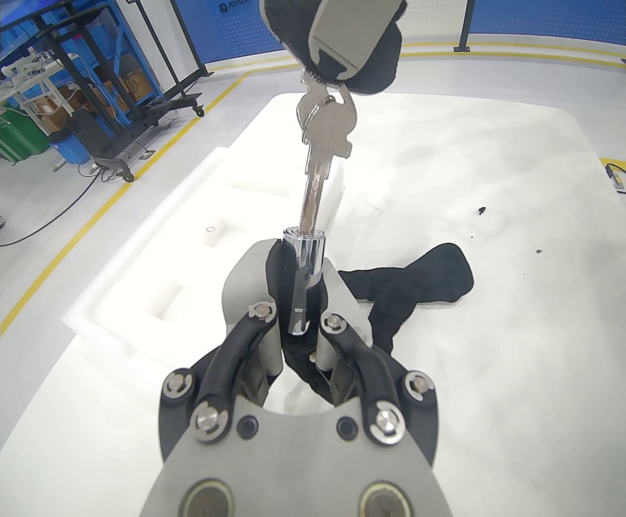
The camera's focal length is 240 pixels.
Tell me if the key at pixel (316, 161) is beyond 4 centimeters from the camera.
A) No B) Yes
B) Yes

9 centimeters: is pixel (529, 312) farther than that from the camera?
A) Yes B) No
A) Yes

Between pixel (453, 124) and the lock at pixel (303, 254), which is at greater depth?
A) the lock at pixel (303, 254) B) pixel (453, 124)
B) pixel (453, 124)

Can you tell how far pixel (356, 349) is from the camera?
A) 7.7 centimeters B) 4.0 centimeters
A) 7.7 centimeters

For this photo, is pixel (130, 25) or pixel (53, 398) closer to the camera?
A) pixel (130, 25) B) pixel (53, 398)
B) pixel (53, 398)

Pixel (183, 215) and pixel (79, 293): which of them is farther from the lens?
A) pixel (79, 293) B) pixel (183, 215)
A) pixel (79, 293)

